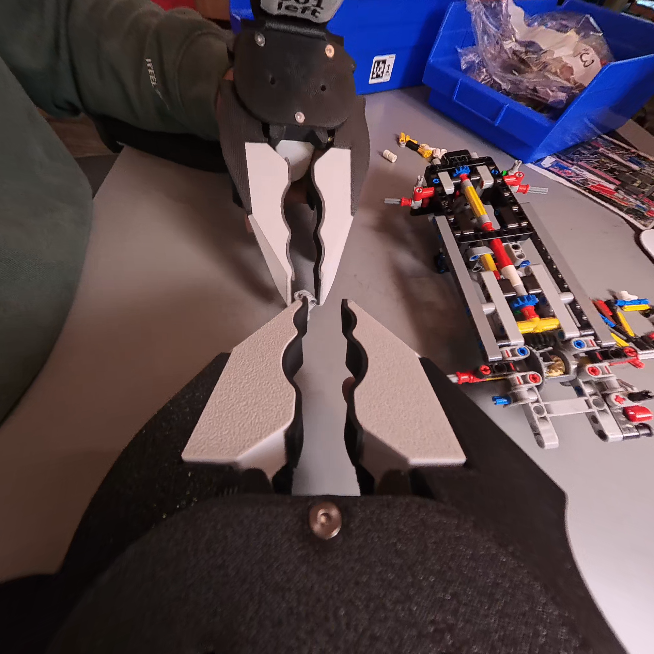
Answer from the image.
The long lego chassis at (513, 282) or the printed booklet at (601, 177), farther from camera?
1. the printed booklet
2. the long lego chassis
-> 1
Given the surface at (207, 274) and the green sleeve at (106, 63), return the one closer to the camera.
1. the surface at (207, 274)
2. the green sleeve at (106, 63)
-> 1
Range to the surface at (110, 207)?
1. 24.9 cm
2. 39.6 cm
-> 1
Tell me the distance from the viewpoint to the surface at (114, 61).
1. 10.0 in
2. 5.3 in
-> 1
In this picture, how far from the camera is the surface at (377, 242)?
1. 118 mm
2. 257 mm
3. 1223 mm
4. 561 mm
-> 2
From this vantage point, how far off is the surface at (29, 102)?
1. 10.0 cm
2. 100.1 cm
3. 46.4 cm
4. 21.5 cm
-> 4
